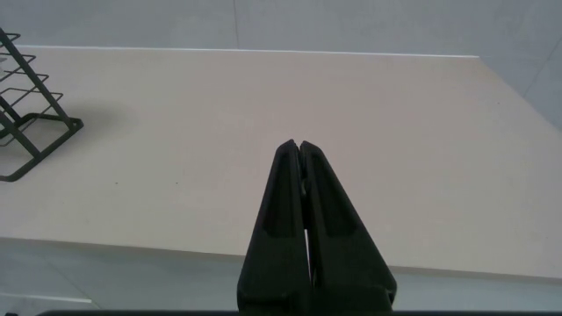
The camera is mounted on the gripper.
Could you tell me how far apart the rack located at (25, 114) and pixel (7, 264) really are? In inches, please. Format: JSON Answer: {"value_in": 11.1}
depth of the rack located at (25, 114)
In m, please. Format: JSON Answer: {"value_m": 0.525}
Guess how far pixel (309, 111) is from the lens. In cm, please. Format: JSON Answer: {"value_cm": 52.2}
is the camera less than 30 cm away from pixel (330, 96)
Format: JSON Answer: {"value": false}
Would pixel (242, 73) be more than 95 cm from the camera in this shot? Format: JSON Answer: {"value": false}
